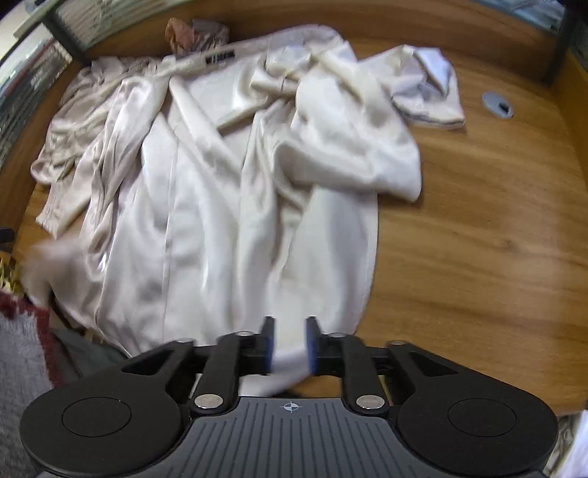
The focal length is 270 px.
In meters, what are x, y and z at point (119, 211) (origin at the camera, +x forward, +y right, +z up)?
(0.361, -0.268, 0.069)

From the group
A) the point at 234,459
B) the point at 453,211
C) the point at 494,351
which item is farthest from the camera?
the point at 453,211

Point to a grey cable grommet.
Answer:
(497, 105)

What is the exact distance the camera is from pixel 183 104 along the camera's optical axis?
14.52 inches

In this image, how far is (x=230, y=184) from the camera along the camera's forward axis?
0.327 m

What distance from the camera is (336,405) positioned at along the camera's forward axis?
2.27 inches

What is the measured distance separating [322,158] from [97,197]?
373mm

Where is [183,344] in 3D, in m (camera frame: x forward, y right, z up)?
(0.086, -0.037, -0.030)

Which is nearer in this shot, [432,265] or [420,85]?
[432,265]

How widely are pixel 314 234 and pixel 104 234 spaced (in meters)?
0.322

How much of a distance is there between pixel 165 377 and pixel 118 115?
0.534m

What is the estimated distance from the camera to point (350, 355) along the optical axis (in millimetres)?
82

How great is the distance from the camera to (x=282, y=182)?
1.032ft

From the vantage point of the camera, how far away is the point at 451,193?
0.919 feet

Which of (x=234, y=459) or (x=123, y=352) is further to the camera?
(x=123, y=352)

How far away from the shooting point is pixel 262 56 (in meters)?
0.400

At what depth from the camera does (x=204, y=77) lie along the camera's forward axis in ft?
1.397

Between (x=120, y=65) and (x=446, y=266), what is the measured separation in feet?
2.845
